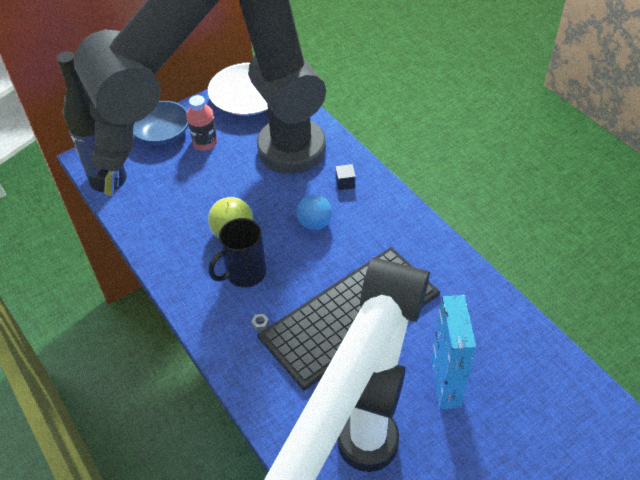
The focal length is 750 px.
For the bowl @ (x=162, y=124) and point (x=256, y=354), which is farther from the camera?
=> The bowl @ (x=162, y=124)
Does the bottle @ (x=201, y=124) sit beyond the 1.2 m mark from the camera? (yes/no)
=> Yes
What's the distance between the ball @ (x=314, y=212) and the bowl @ (x=162, y=124)? Report lengths in m.
=> 0.46 m
